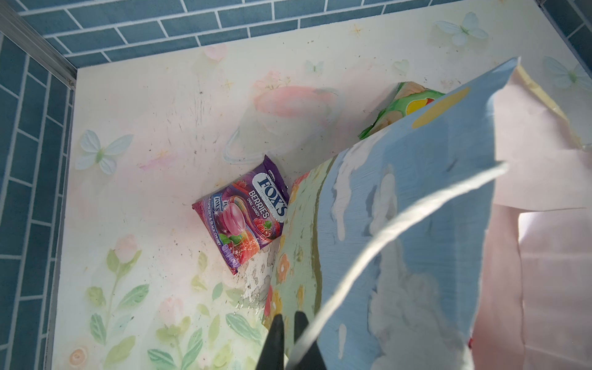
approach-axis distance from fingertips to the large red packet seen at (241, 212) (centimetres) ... 23
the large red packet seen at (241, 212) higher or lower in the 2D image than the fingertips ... higher
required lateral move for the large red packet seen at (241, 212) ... left
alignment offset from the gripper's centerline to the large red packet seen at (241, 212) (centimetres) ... 8 to the left, 9 down
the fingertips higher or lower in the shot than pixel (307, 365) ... higher
